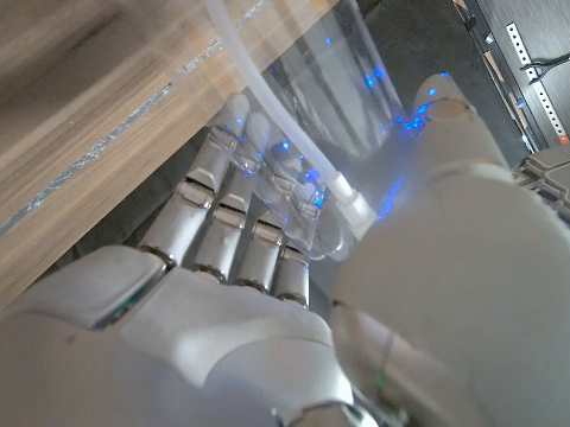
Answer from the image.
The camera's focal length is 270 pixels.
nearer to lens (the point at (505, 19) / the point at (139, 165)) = the point at (139, 165)
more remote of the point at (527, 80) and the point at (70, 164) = the point at (527, 80)
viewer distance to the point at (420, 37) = 0.778 m
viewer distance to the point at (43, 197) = 0.223 m
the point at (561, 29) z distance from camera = 1.689 m
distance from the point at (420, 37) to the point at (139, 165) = 0.809 m
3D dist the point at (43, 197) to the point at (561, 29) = 2.529 m
